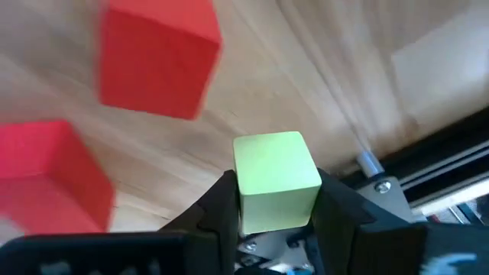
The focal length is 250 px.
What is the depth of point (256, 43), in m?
0.101
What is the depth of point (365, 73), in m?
0.123
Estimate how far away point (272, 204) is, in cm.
8.7
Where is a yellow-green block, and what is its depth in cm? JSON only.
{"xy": [279, 179], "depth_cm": 8.5}
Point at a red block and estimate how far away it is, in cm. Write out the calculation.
Pixel: (162, 42)
Edge pixels: (101, 55), (216, 60)
Size in the image = √((216 − 101)² + (60 − 55)²) = 115 px
Physical size ≈ 2.9 cm
Distance = focal length × physical size / size in the image = 250 × 2.9 / 115 = 6.3 cm
